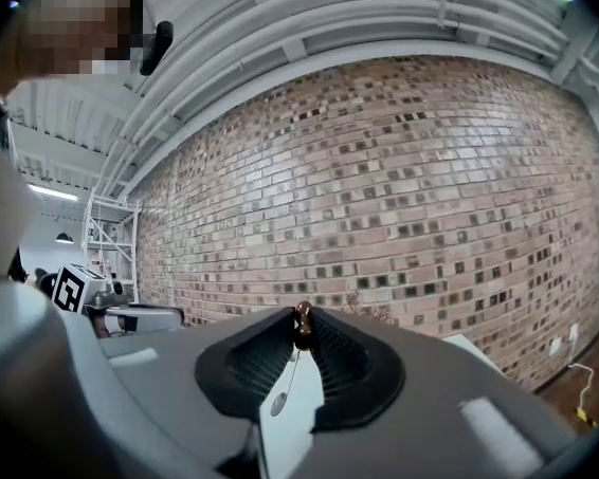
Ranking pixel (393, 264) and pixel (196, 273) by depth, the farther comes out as pixel (196, 273).
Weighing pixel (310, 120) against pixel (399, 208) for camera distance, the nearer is pixel (399, 208).
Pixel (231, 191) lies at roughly 888 millimeters from the camera.
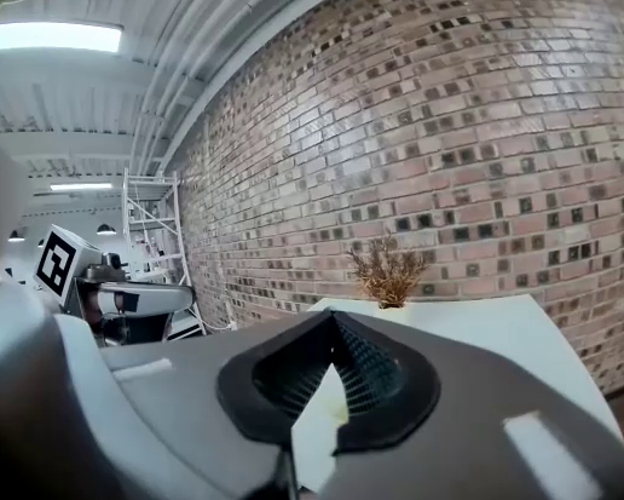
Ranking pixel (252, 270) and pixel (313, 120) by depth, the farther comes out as pixel (252, 270).
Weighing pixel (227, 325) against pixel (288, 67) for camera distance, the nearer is pixel (288, 67).
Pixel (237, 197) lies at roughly 1118 millimeters from the camera.
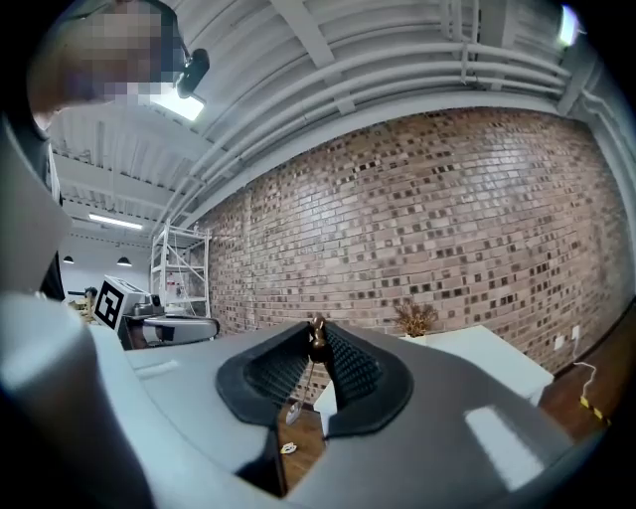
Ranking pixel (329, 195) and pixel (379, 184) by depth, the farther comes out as pixel (329, 195).
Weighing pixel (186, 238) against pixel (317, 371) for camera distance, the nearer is pixel (317, 371).
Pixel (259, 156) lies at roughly 1603 millimeters from the camera.
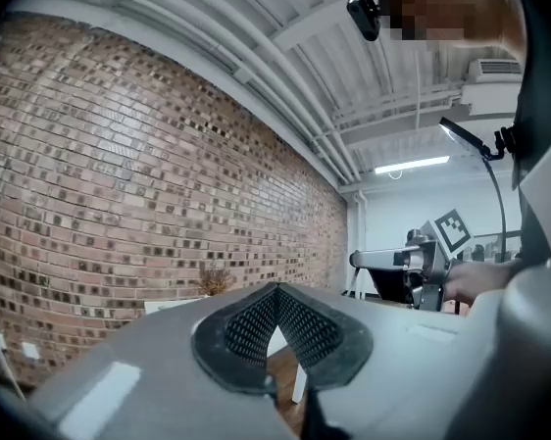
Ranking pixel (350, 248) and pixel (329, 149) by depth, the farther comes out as pixel (350, 248).
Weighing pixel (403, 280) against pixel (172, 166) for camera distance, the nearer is pixel (403, 280).
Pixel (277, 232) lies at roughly 1443 millimeters from the camera.
